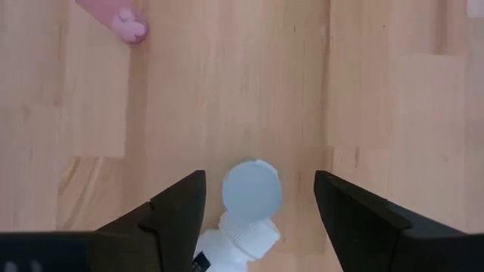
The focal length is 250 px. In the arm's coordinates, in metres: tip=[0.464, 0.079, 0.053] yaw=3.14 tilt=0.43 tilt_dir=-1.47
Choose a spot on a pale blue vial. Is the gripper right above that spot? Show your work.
Pale blue vial: pixel (251, 190)
Where the gripper would land: (262, 180)
Gap right in the image ≈ -0.005 m
Gap up in the image ≈ -0.004 m
Image right, in the arm's axes = (cos(yaw), sin(yaw)) = (cos(3.14), sin(3.14)) = (-1.000, 0.002)
Image up, in the arm's axes = (-sin(yaw), cos(yaw)) = (-0.002, -1.000)
Move = gap right × image right + gap up × image up = -0.005 × (-1.000, 0.002) + (-0.004) × (-0.002, -1.000) = (0.005, 0.004) m
Target = tip + move = (0.464, 0.079) + (0.005, 0.004) = (0.469, 0.083) m
Length of the move = √(0.005² + 0.004²) = 0.006 m
Lined up (within 0.02 m)? 0.006 < 0.02, so yes
